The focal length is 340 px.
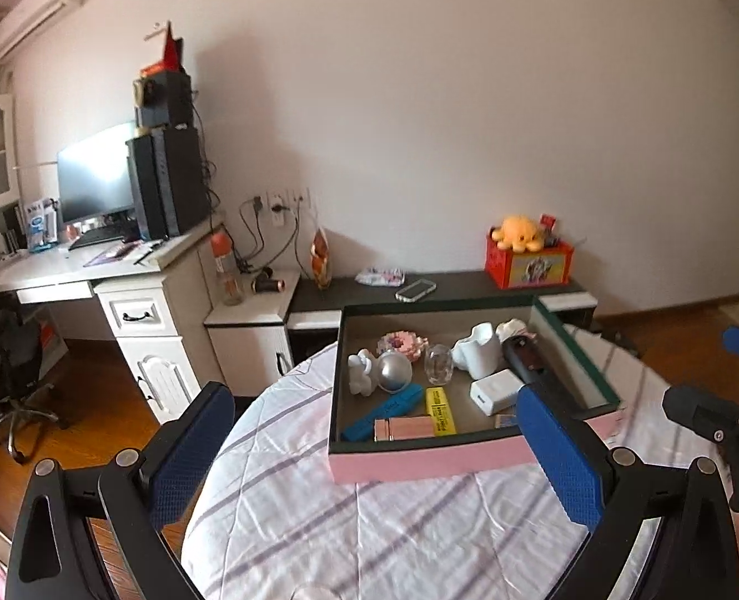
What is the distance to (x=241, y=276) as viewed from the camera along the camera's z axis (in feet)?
4.422

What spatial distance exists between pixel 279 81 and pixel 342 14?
367mm

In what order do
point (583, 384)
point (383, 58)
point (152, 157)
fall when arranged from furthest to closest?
1. point (383, 58)
2. point (152, 157)
3. point (583, 384)

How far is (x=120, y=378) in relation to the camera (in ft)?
4.642

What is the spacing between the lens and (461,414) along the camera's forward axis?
34.0 centimetres

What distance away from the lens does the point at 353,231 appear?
1361 millimetres

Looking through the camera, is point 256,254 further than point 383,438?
Yes

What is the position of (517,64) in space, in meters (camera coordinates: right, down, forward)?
(0.602, -0.951, 1.053)

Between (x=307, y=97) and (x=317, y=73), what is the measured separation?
0.347 ft

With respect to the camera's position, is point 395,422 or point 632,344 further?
point 632,344

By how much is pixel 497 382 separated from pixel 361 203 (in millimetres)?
1084

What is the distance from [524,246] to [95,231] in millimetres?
1856

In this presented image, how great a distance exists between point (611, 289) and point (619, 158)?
0.704 metres

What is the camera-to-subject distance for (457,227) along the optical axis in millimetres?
1363

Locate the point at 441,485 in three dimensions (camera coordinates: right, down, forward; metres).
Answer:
(0.063, 0.166, 0.268)

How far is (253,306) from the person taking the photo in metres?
1.164

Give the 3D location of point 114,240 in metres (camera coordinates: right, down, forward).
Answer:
(-1.013, -0.226, 1.068)

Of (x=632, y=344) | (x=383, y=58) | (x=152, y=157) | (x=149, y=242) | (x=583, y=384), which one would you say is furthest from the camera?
(x=632, y=344)

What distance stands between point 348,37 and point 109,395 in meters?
1.927

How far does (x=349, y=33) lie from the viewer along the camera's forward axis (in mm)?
1001

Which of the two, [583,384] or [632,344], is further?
[632,344]

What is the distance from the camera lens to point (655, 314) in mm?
1625

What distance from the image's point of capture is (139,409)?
1.241 m
